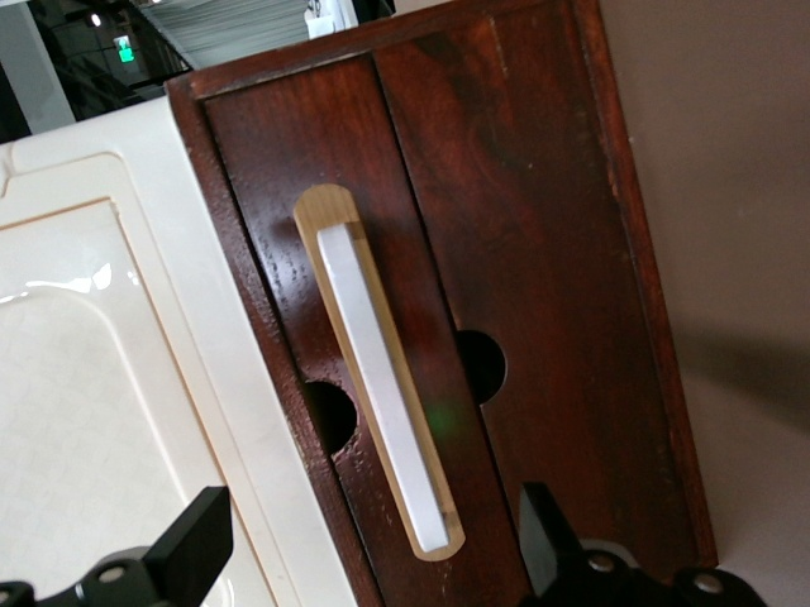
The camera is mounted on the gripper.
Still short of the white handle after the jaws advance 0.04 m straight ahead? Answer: Yes
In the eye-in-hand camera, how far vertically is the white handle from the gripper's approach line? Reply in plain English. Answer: It's 0.010 m up.
